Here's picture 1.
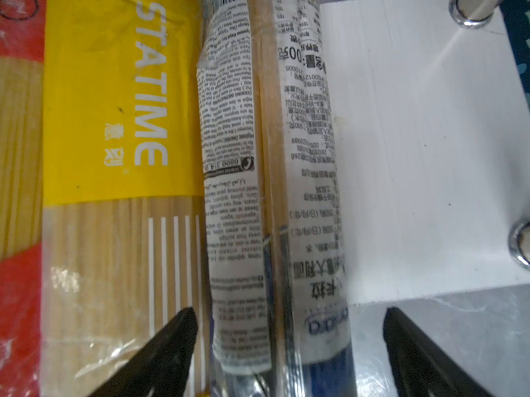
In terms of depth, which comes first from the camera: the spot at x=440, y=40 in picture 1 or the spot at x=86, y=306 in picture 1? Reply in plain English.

Between the spot at x=440, y=40 in picture 1 and the spot at x=86, y=306 in picture 1, the one that comes first in depth is the spot at x=86, y=306 in picture 1.

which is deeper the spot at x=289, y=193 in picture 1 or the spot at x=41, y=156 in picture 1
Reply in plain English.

Depth comparison of the spot at x=289, y=193 in picture 1 and the spot at x=41, y=156 in picture 1: the farther is the spot at x=41, y=156 in picture 1.

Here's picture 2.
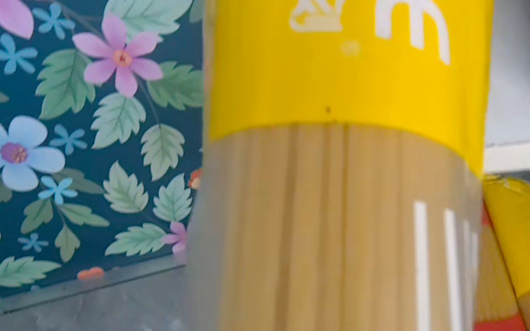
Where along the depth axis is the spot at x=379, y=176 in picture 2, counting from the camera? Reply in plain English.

In camera coordinates, the spot at x=379, y=176 in picture 2 has a depth of 6.7 cm.

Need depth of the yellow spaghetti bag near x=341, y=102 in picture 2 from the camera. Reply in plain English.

The yellow spaghetti bag near x=341, y=102 in picture 2 lies at roughly 7.2 cm from the camera.

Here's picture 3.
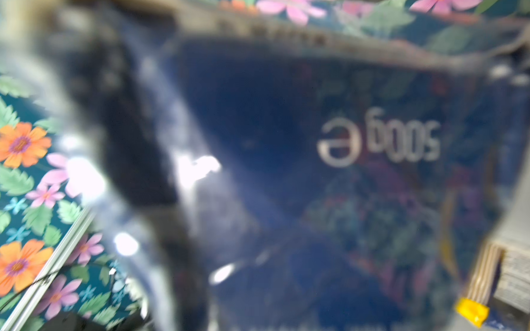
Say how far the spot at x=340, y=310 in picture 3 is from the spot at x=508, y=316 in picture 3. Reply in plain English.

The real-world distance between the spot at x=340, y=310 in picture 3 and the spot at x=508, y=316 in picture 3 is approximately 39.1 cm.

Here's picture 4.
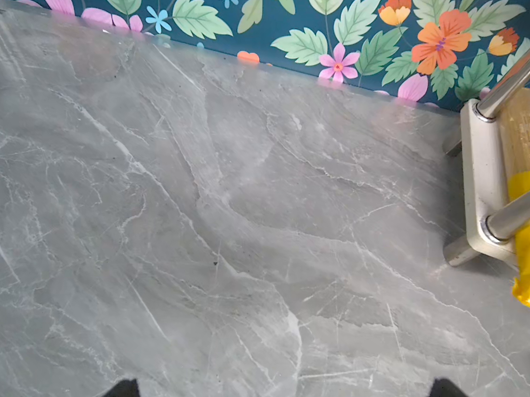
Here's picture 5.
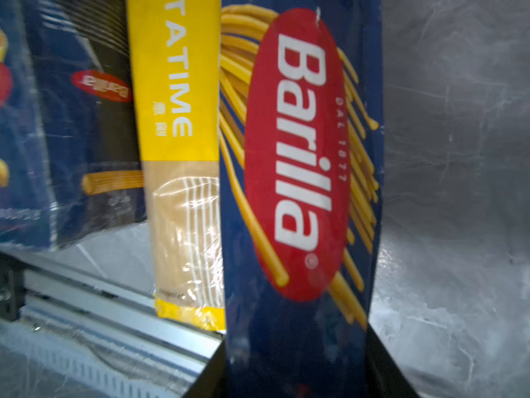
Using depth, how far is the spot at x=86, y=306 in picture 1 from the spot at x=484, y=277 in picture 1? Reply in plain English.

The spot at x=86, y=306 in picture 1 and the spot at x=484, y=277 in picture 1 sit about 21.9 cm from each other.

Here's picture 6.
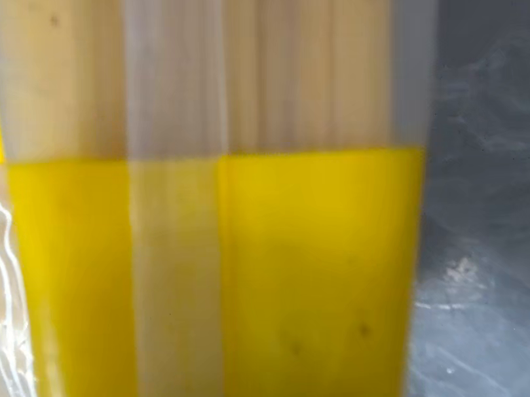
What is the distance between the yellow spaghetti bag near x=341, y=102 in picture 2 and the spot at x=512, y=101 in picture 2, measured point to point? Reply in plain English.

The direct distance between the yellow spaghetti bag near x=341, y=102 in picture 2 and the spot at x=512, y=101 in picture 2 works out to 16.6 cm.

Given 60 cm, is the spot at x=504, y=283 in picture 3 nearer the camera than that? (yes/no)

Yes

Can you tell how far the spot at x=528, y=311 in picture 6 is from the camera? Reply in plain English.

The depth of the spot at x=528, y=311 in picture 6 is 13.6 cm.

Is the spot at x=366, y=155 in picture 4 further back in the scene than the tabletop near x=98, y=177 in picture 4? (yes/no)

Yes

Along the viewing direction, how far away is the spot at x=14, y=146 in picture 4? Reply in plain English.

In camera coordinates, the spot at x=14, y=146 in picture 4 has a depth of 33.2 cm.

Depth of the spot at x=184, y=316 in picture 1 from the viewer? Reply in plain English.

The spot at x=184, y=316 in picture 1 is at a depth of 9.1 cm.

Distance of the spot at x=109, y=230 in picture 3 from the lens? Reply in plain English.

The camera sees the spot at x=109, y=230 in picture 3 at a depth of 9.6 cm.

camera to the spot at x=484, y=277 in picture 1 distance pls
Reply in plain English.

The distance from the camera to the spot at x=484, y=277 in picture 1 comes out to 12.6 cm.

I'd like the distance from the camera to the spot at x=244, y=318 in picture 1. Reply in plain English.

The distance between the lens and the spot at x=244, y=318 in picture 1 is 10.4 cm.

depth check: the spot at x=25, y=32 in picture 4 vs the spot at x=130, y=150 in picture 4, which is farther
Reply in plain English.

Of the spot at x=25, y=32 in picture 4 and the spot at x=130, y=150 in picture 4, the more remote from the camera is the spot at x=25, y=32 in picture 4.

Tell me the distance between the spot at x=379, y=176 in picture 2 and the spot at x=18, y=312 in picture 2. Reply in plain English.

From the spot at x=379, y=176 in picture 2 to the spot at x=18, y=312 in picture 2 it is 62.7 cm.

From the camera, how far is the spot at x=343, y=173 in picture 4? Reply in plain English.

The spot at x=343, y=173 in picture 4 lies at roughly 37.6 cm from the camera.

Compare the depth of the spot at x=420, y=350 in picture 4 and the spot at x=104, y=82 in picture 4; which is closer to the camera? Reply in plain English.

Of the spot at x=420, y=350 in picture 4 and the spot at x=104, y=82 in picture 4, the shallower in depth is the spot at x=420, y=350 in picture 4.

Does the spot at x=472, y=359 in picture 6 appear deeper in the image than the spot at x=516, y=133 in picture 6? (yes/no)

Yes

